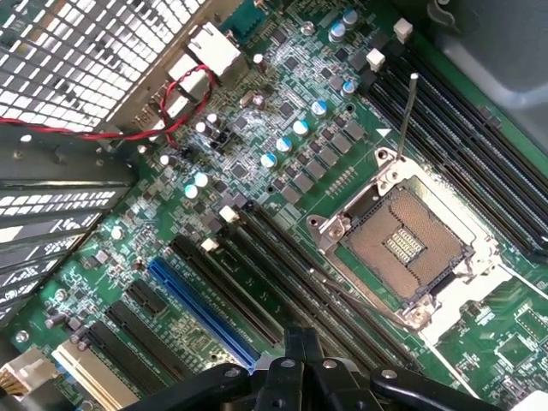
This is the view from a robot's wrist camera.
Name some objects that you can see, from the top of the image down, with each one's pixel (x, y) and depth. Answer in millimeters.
- cylindrical capacitor: [349, 19], 185 mm
- cylindrical capacitor: [336, 32], 186 mm
- cylindrical capacitor: [259, 60], 188 mm
- cylindrical capacitor: [348, 88], 188 mm
- cylindrical capacitor: [318, 108], 190 mm
- cylindrical capacitor: [213, 119], 193 mm
- cylindrical capacitor: [300, 128], 192 mm
- cylindrical capacitor: [201, 128], 194 mm
- cylindrical capacitor: [283, 145], 194 mm
- green computer motherboard: [301, 148], 202 mm
- cylindrical capacitor: [269, 160], 195 mm
- cylindrical capacitor: [191, 191], 201 mm
- blue PCIe slot: [159, 269], 204 mm
- black expansion slot: [217, 279], 202 mm
- black expansion slot: [139, 290], 207 mm
- black RAM slot: [119, 312], 210 mm
- cylindrical capacitor: [59, 318], 218 mm
- black expansion slot: [100, 336], 212 mm
- white PCI slot: [103, 384], 210 mm

